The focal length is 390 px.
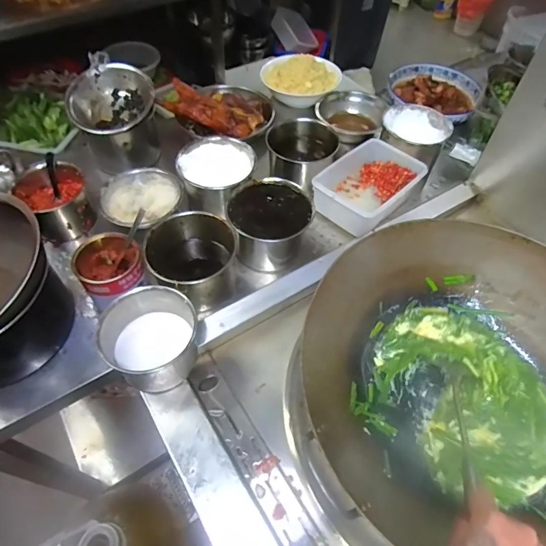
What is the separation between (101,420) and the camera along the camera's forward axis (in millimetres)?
1166

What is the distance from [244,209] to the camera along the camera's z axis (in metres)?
0.690

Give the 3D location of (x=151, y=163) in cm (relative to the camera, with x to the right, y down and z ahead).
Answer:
(-27.8, -25.3, 90.1)

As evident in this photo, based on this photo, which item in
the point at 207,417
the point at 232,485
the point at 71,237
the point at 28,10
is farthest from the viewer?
the point at 28,10

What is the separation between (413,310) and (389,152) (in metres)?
0.376

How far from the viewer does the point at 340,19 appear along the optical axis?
6.475 ft

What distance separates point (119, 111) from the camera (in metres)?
0.817

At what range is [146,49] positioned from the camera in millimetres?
1734

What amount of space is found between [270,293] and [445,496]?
1.293 feet

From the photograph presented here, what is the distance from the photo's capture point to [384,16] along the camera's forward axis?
2.084 metres

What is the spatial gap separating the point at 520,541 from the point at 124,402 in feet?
3.596

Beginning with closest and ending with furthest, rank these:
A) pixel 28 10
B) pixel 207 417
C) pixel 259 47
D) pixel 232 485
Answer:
pixel 232 485 < pixel 207 417 < pixel 28 10 < pixel 259 47

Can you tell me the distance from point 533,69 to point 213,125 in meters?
0.634

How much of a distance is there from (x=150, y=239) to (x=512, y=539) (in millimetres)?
597

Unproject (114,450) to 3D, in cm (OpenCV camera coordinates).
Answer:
(-45.8, 51.2, 113.3)

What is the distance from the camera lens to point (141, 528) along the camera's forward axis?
97.6cm

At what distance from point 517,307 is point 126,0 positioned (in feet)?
5.019

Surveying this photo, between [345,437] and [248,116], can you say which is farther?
[248,116]

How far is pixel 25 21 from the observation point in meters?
1.301

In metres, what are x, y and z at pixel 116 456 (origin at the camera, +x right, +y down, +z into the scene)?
(-0.451, 0.527, 1.127)

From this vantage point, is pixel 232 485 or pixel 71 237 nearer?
pixel 232 485

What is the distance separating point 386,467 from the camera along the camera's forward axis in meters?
0.527
